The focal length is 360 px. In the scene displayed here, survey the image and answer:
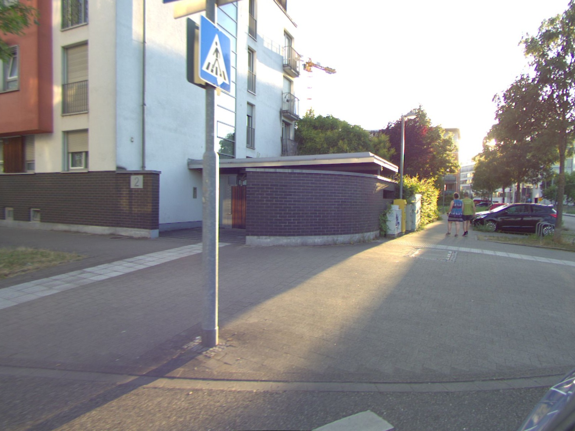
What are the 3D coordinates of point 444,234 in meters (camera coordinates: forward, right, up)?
(13.67, 5.90, -0.69)

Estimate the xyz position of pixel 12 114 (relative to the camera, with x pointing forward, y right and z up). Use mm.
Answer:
(12252, -9710, 3432)

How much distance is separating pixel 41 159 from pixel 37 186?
0.96m

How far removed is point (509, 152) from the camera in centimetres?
2300

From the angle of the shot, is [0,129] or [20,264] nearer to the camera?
[20,264]

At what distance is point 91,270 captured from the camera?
6399mm

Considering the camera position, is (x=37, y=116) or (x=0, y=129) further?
(x=0, y=129)

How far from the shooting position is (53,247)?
858 centimetres

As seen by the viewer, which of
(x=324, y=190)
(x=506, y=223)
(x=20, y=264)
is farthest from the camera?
(x=506, y=223)

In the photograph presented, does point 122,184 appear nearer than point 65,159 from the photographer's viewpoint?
Yes

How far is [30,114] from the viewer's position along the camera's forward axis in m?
11.9

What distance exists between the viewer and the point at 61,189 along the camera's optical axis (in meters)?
12.1

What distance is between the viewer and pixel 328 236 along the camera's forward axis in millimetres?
9857

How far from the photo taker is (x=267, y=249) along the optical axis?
28.9ft

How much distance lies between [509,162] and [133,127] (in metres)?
22.7

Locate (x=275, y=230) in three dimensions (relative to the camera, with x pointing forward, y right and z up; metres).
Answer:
(9.42, -0.31, -0.39)

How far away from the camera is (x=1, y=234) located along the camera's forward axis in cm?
1087

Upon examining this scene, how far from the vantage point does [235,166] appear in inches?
547

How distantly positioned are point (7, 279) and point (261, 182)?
5.64 metres

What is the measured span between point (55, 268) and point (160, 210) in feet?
21.1

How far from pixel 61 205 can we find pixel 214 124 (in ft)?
36.1

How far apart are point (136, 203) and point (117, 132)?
2.29 meters

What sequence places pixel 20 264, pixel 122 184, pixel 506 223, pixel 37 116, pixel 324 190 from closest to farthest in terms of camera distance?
pixel 20 264 → pixel 324 190 → pixel 122 184 → pixel 37 116 → pixel 506 223
